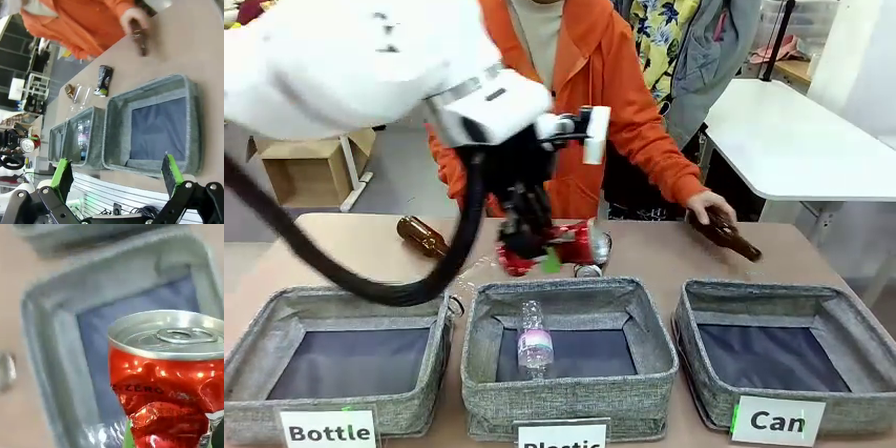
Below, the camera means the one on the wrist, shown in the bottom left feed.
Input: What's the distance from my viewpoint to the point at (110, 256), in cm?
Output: 31.6 cm.
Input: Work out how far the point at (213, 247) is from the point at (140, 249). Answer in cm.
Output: 13.0 cm.
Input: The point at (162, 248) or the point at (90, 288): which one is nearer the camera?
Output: The point at (162, 248).
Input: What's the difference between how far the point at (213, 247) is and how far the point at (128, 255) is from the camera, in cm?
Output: 5.7 cm.
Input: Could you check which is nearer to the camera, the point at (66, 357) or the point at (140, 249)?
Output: The point at (140, 249).
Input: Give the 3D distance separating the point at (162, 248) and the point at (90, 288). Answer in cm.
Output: 11.5 cm.
